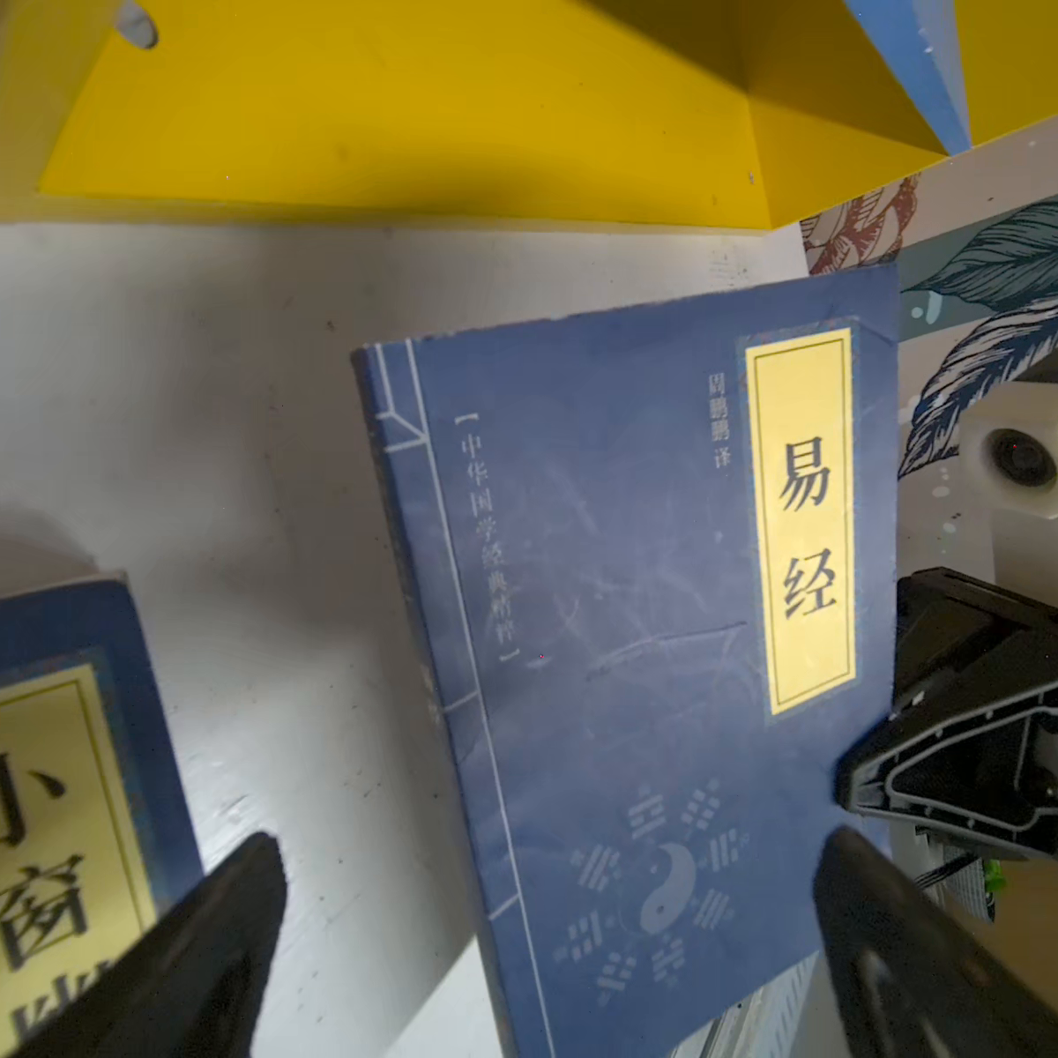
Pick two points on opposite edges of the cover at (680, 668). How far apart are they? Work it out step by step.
True span ≈ 18.3 cm
Endpoints: (624, 309), (733, 1002)
Span in pixels = √((733 − 624)² + (1002 − 309)²) = 702 px
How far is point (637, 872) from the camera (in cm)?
15.0
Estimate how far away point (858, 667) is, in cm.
16.9
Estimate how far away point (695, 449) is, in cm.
13.3
